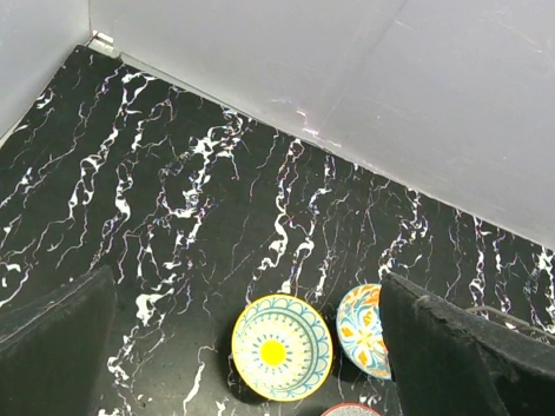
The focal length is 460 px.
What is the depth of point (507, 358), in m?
0.08
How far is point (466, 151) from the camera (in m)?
0.69
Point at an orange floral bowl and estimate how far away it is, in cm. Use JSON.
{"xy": [357, 323], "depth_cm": 62.4}
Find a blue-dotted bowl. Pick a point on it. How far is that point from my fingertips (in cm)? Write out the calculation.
Where the fingertips would meet: pixel (245, 282), depth ≈ 14.9 cm
Blue-dotted bowl: pixel (281, 344), depth ≈ 58.0 cm
Ahead = object depth - fingertip depth = 58.0 - 14.9 = 43.1 cm
Right of the fingertips ≈ 4.0 cm
Down from the fingertips ≈ 13.3 cm
Total distance = √(ahead² + right² + down²) = √(43.1² + 4.0² + 13.3²) = 45.3 cm
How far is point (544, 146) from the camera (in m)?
0.65
